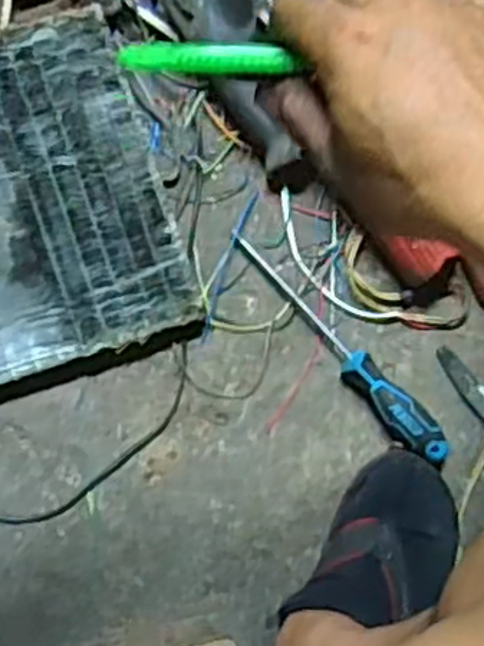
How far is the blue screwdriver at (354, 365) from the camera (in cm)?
76.7
